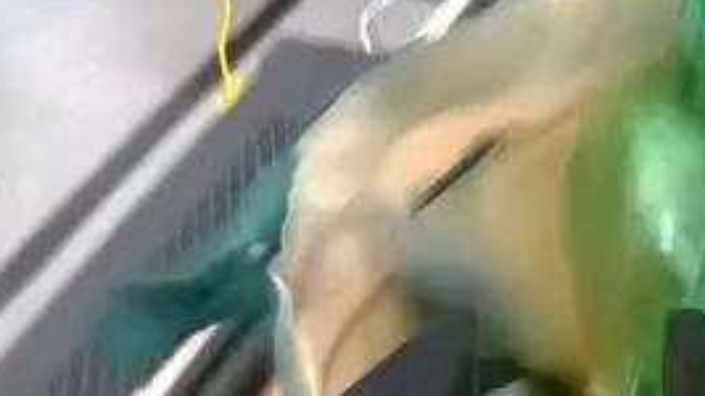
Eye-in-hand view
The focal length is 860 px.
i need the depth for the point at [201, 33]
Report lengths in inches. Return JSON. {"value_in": 75}
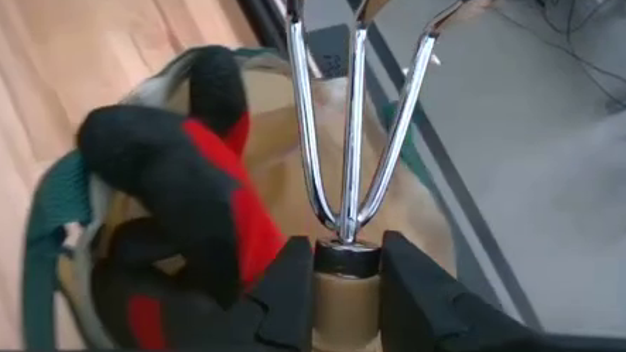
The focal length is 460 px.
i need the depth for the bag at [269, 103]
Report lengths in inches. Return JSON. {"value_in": 9}
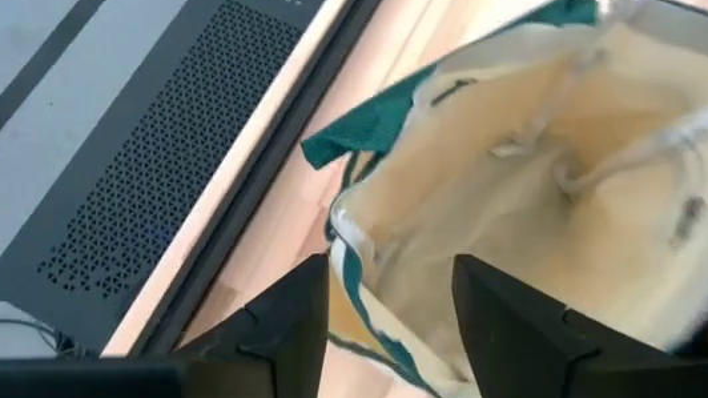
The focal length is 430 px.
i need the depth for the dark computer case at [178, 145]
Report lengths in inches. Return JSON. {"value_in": 19}
